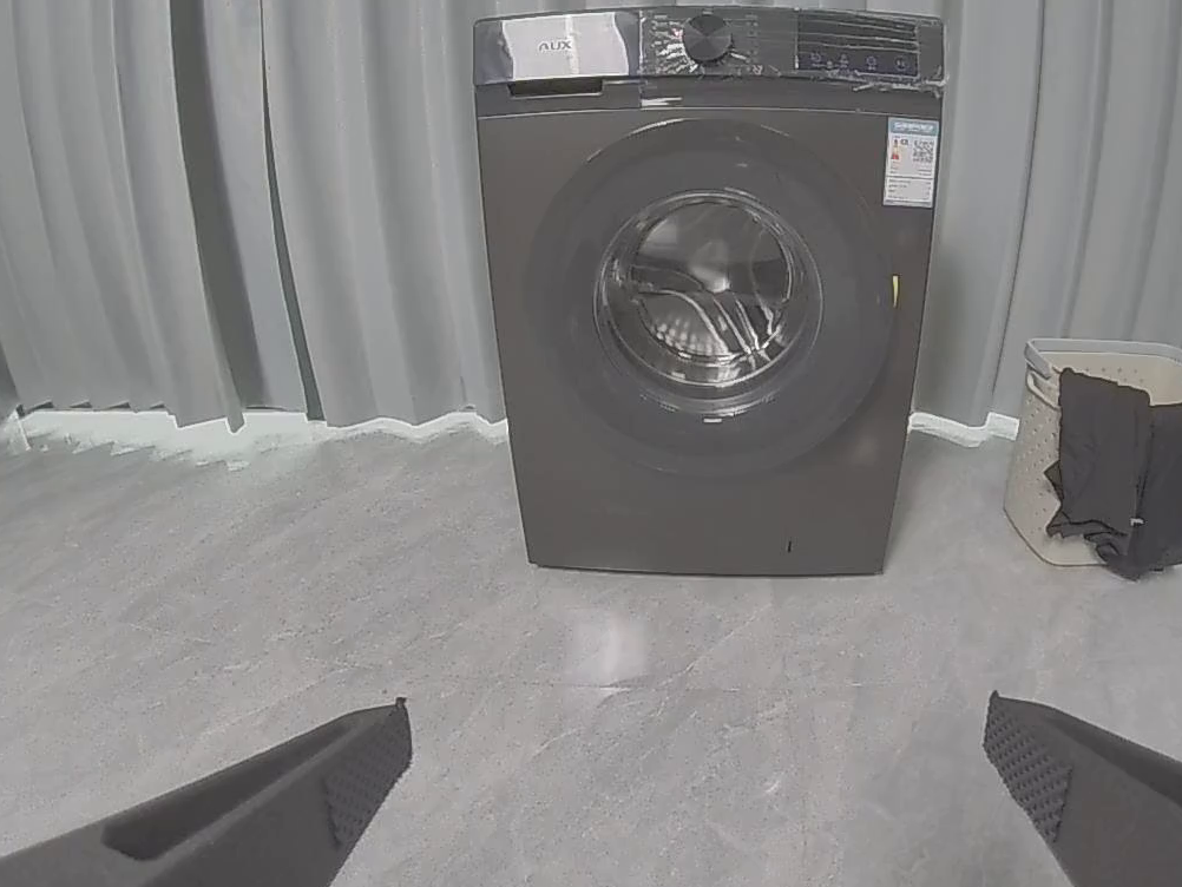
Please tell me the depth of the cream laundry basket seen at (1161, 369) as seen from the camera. 40.9 inches
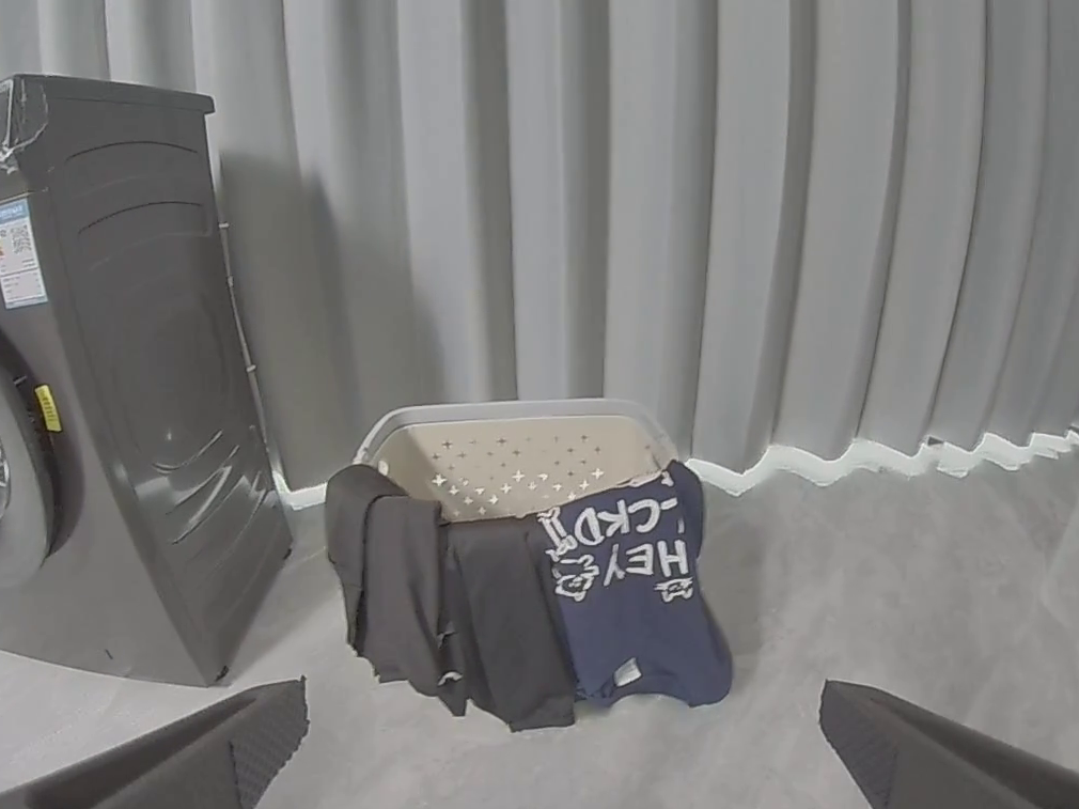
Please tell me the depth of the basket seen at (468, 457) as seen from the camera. 32.2 inches
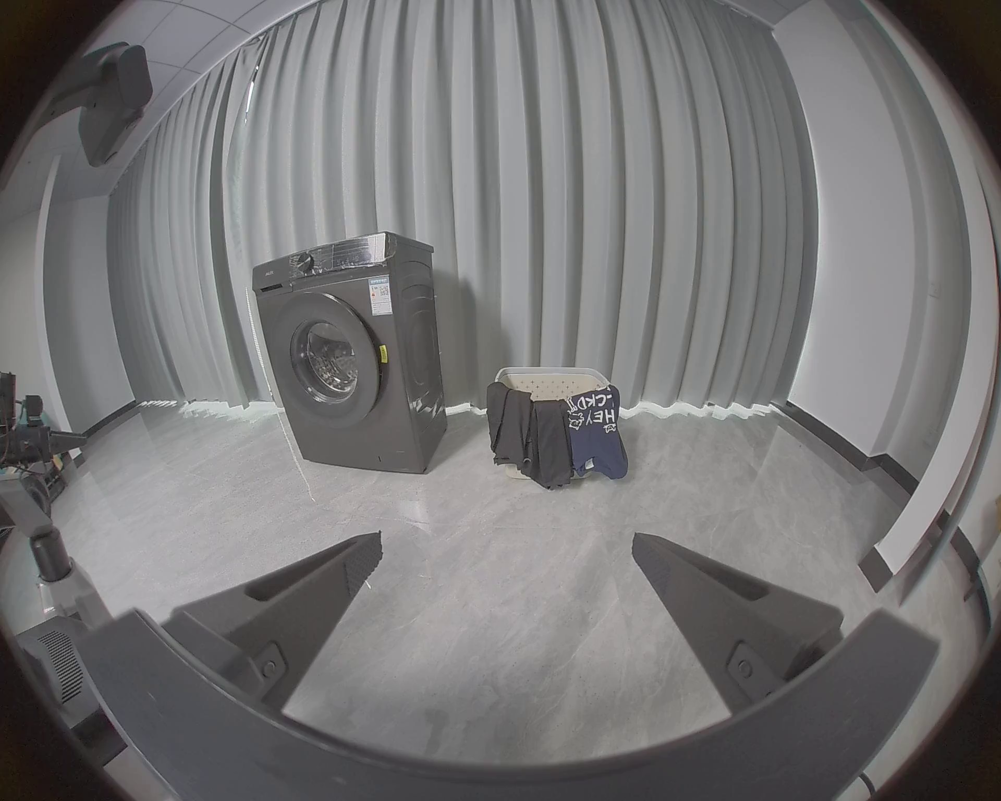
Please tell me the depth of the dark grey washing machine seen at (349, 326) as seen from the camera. 28.8 inches
